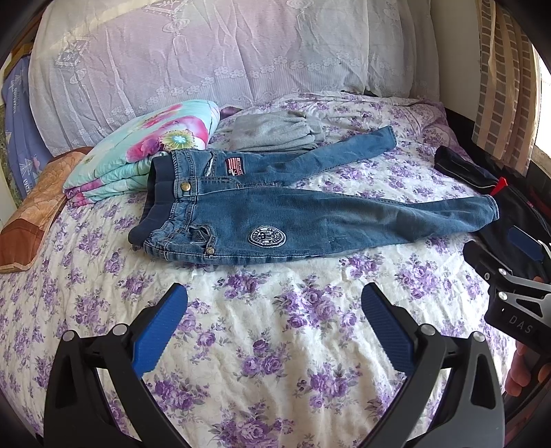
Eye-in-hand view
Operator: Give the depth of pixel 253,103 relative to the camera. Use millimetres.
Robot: 711
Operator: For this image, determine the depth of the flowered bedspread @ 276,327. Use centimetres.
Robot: 21.4
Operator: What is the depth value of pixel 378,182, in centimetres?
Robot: 41.6
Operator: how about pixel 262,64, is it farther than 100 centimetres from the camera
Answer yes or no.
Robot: no
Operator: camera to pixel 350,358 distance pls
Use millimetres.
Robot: 178
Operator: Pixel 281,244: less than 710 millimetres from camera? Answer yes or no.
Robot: yes
